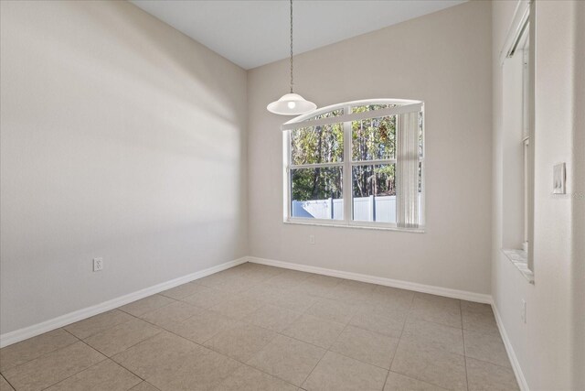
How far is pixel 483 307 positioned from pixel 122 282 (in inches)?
147

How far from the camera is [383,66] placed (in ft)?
11.1

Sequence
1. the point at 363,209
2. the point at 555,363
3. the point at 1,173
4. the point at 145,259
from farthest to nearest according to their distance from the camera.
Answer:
the point at 363,209 > the point at 145,259 > the point at 1,173 > the point at 555,363

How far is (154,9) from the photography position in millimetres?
3049

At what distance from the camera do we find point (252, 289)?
3.28 m

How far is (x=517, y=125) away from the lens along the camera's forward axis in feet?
7.20

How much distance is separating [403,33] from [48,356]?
4.56 metres

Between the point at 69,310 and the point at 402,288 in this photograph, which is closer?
the point at 69,310

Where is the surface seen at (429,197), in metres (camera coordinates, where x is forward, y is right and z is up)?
(3.13, 1.57, -0.02)

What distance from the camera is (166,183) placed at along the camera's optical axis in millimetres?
3314

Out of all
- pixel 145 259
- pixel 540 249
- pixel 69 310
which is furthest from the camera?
pixel 145 259

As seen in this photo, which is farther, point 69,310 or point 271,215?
point 271,215

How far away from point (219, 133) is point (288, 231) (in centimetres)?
179

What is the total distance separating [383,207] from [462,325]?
1545 millimetres

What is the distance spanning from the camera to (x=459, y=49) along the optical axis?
293cm

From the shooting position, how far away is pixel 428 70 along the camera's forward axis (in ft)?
10.2

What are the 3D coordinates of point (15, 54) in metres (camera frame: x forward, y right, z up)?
(2.18, -2.21, 1.13)

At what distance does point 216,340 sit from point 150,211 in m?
1.70

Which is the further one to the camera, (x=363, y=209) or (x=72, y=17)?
(x=363, y=209)

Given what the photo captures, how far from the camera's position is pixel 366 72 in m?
3.49

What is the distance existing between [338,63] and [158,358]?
12.4 ft

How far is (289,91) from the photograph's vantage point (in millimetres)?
4098

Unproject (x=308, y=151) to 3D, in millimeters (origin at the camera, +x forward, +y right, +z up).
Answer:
(4148, 244, 669)
